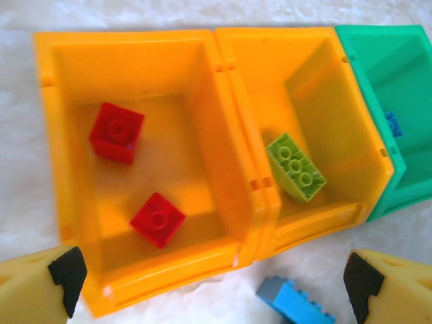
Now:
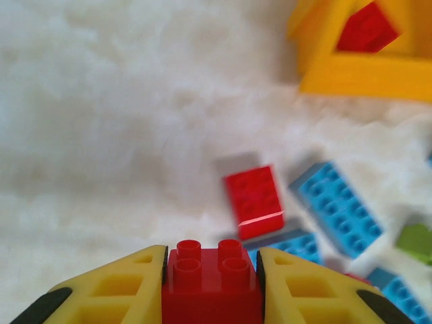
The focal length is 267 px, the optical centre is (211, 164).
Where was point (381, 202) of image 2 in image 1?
out of view
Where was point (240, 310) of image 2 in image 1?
moved
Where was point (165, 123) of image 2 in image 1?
out of view
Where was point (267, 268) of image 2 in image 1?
on the gripper
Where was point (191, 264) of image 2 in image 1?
on the gripper
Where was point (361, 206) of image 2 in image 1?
out of view
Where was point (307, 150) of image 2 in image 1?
out of view
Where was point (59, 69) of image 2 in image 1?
out of view
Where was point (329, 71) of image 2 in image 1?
[120, 296]
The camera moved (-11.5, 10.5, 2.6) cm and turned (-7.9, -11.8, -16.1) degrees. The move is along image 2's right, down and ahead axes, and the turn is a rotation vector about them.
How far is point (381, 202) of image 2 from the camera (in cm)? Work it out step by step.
In image 1: out of view, so can't triangulate
Estimated depth ≈ 20.6 cm
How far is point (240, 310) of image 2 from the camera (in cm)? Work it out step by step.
In image 1: it moved, so can't triangulate
Estimated depth ≈ 7.6 cm
